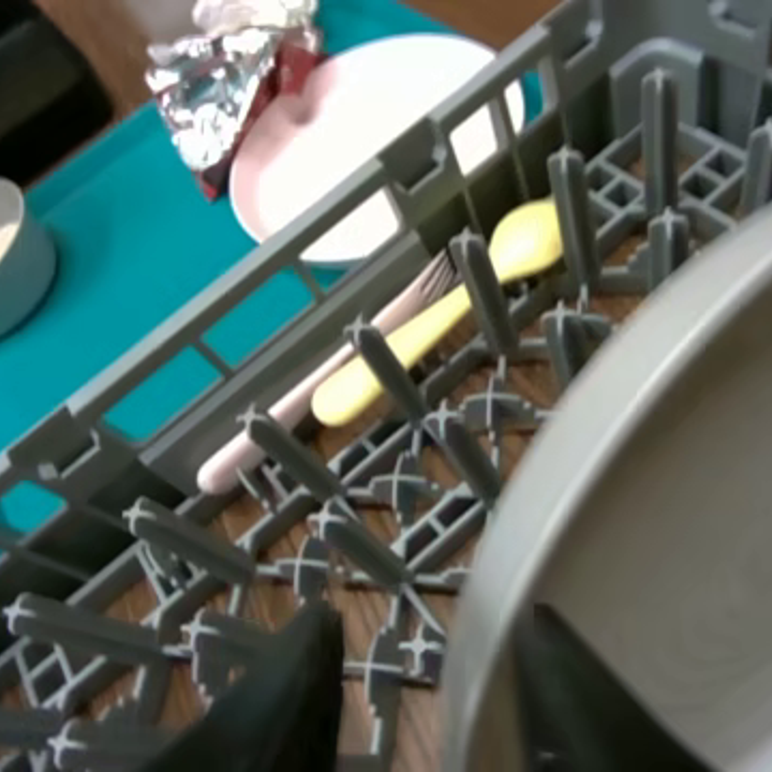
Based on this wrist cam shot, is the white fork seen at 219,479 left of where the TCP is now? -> Yes
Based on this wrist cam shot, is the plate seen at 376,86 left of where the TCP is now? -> Yes
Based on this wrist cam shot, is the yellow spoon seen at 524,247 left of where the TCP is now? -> No
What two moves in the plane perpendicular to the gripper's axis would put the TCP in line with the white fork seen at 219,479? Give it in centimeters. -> 9.5 centimeters to the left; 10.1 centimeters down
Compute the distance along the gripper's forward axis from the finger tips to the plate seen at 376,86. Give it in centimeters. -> 43.0 centimeters
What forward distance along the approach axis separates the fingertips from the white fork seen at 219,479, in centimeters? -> 19.8 centimeters
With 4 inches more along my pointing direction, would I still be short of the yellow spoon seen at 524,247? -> Yes
